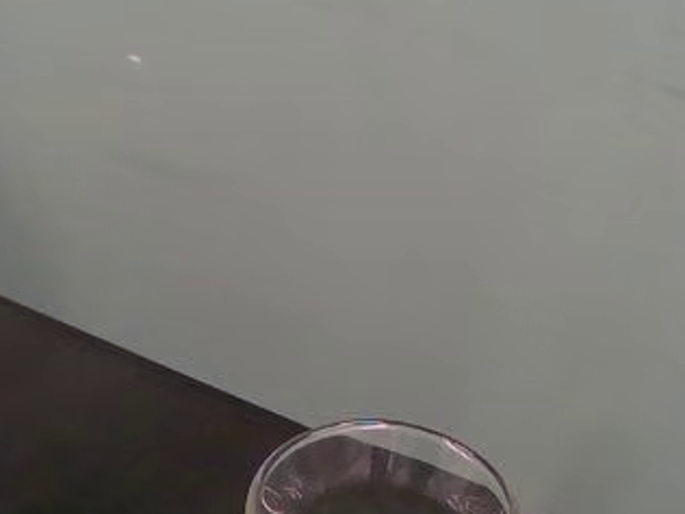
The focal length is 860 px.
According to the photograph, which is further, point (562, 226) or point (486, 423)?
point (486, 423)

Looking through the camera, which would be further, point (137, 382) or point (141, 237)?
point (141, 237)

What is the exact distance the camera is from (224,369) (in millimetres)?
779

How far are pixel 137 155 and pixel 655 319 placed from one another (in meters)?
0.430

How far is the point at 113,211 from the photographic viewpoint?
0.748m

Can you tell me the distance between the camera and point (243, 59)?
65.0cm

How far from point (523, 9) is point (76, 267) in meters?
0.462

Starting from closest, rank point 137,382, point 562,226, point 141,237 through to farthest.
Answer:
point 137,382
point 562,226
point 141,237

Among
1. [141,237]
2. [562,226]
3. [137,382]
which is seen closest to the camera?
[137,382]

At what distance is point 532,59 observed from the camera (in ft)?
1.879

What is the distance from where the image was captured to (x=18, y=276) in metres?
0.814

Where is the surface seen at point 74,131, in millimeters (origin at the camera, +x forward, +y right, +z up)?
(728, -230, 108)

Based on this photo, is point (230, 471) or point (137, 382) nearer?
point (230, 471)

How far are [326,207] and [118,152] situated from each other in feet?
0.624

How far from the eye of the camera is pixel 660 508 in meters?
0.676

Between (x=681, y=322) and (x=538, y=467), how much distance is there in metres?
0.178

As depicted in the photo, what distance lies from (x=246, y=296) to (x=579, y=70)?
1.095 ft

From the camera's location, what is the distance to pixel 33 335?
0.431m

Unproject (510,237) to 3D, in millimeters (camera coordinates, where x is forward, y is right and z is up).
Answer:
(629, 123, 14)

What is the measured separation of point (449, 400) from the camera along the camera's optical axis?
0.707 meters

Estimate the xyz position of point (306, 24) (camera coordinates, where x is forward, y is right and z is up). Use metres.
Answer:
(0.621, -0.026, 0.169)

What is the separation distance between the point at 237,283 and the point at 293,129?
0.499 ft

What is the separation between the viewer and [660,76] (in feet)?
1.798
